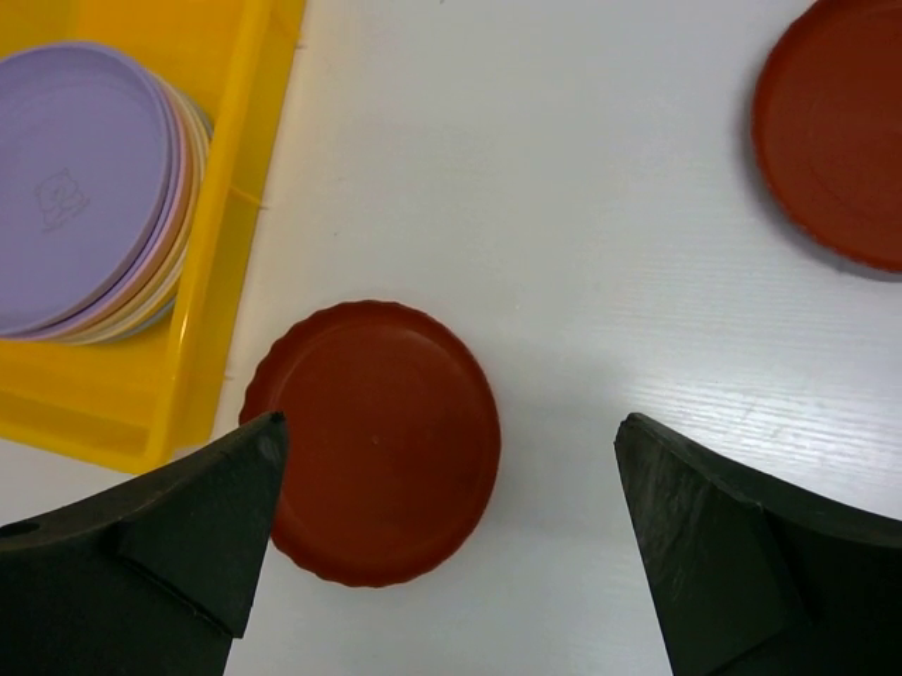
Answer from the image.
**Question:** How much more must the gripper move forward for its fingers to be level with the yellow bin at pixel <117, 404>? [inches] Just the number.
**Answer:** 6.0

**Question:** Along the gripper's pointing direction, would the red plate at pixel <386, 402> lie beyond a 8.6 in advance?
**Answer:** no

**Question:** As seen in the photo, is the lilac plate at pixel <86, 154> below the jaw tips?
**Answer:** no

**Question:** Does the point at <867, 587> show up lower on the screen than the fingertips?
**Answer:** yes

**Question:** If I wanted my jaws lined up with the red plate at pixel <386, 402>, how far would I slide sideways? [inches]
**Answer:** left by 1.7

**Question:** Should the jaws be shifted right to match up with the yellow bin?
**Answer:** no

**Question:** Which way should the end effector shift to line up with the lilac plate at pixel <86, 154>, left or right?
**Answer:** left

